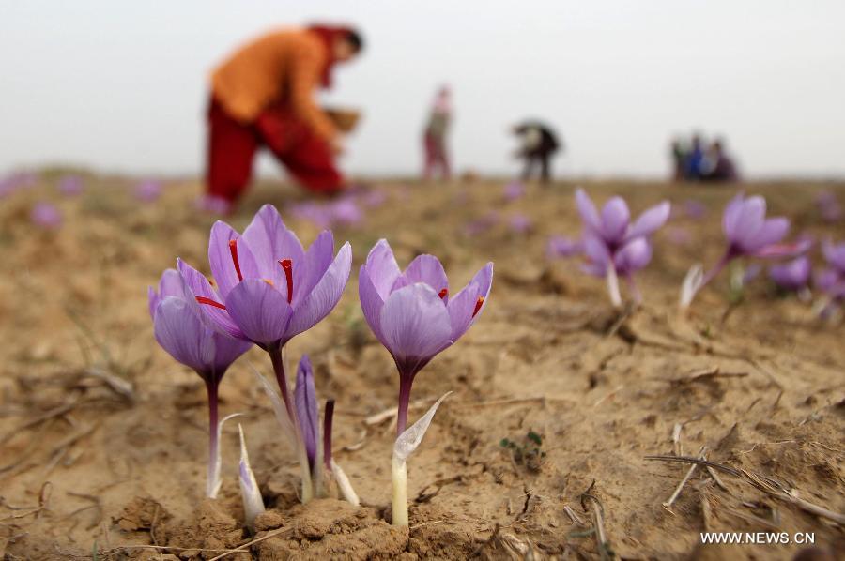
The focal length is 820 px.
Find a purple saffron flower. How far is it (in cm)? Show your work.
Position in the image: (193, 350)
Edges: (169, 269), (216, 492)
Size in pixels = sqrt((216 - 169)^2 + (492 - 269)^2) = 228 px
Physical size ≈ 8.0 cm
Depth = focal length * physical size / size in pixels = 820 * 8.0 / 228 = 28.8 cm
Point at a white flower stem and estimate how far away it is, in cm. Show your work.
Position in the image: (213, 444)
Edges: (212, 382), (213, 498)
Size in pixels = sqrt((213 - 212)^2 + (498 - 382)^2) = 116 px
Physical size ≈ 4.4 cm
Depth = focal length * physical size / size in pixels = 820 * 4.4 / 116 = 31.1 cm
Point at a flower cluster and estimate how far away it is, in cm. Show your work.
Position in the image: (289, 309)
Edges: (151, 314), (450, 345)
Size in pixels = sqrt((450 - 151)^2 + (345 - 314)^2) = 301 px
Physical size ≈ 9.9 cm
Depth = focal length * physical size / size in pixels = 820 * 9.9 / 301 = 27.0 cm
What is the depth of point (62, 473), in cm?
36.4
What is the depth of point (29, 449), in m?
0.389
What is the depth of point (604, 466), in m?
0.311
